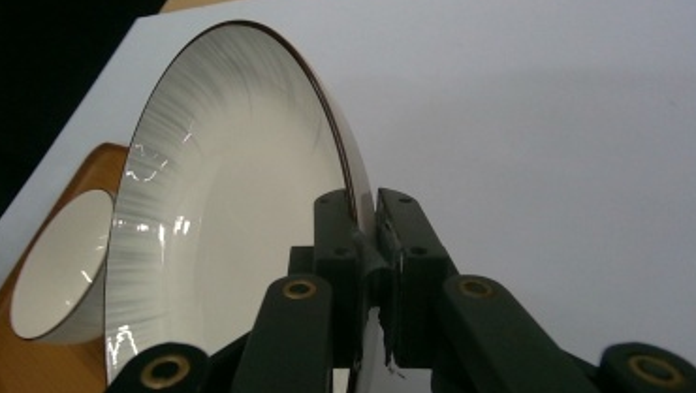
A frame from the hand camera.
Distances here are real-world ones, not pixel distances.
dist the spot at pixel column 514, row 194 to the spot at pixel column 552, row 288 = 5 centimetres
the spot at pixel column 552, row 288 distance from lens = 19 centimetres
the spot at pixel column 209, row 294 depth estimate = 20 centimetres
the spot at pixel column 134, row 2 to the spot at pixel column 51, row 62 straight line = 28 centimetres
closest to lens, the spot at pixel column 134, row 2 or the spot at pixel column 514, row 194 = The spot at pixel column 514, row 194
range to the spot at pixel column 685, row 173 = 19 centimetres
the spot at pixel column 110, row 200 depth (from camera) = 30 centimetres
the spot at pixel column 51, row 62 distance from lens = 106 centimetres
